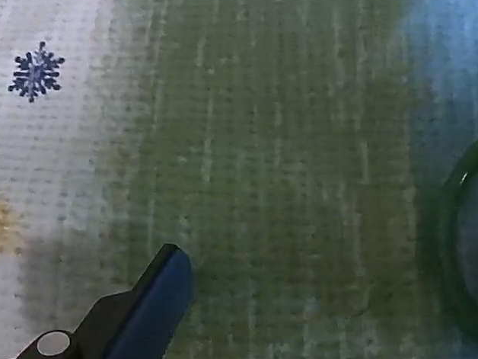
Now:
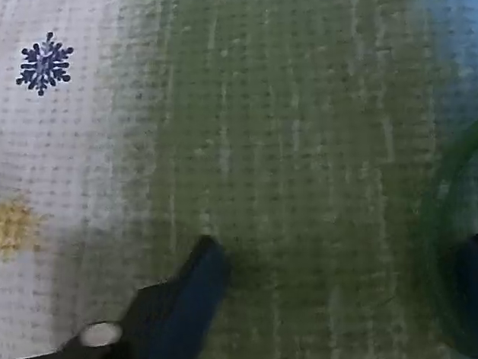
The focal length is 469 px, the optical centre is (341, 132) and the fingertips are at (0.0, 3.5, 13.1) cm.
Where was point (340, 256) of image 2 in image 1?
[316, 268]
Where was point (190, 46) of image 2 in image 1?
[179, 62]
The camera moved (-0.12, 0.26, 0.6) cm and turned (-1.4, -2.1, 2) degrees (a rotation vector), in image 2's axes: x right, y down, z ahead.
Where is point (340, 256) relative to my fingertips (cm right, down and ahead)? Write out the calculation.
Match in image 1: (316, 268)
Lens distortion: small
Corrected for the turn = (316, 268) rotated by (1.4, 2.1, -2) degrees = (338, 256)
Disparity in x = 338 − 340 = -2 px, too small to triangulate
Estimated depth ≈ 11.5 cm
Right of the camera = (x − centre x) × depth / focal length = (340 − 341) × 11.5 / 469 = 0.0 cm
Down from the camera = (y − centre y) × depth / focal length = (256 − 132) × 11.5 / 469 = 3.0 cm
Offset = (right, down, depth) − fingertips = (0.0, 3.0, 11.5) − (0.0, 3.5, 13.1) = (0.0, -0.5, -1.6) cm
Would the fingertips close on that exact spot? yes
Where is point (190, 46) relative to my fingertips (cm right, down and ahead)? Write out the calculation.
Match in image 1: (179, 62)
Lens distortion: too large to triangulate
Estimated depth ≈ 13.8 cm
Right of the camera ≈ -4.7 cm
Down from the camera ≈ -2.7 cm
Offset = (right, down, depth) − fingertips = (-4.7, -2.7, 13.8) − (0.0, 3.5, 13.1) = (-4.7, -6.2, 0.7) cm
Would the fingertips close on that exact spot? no
